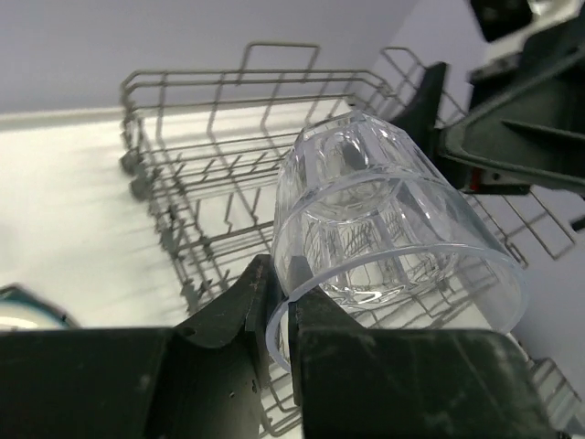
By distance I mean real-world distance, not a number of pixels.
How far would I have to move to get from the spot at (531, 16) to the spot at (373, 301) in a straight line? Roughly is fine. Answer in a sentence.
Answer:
I'd say 9 inches.
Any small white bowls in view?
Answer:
no
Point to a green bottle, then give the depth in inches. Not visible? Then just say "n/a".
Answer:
n/a
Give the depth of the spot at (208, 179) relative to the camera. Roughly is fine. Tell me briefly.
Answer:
24 inches from the camera.
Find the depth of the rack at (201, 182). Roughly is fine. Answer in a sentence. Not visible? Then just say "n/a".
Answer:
That's 23 inches.
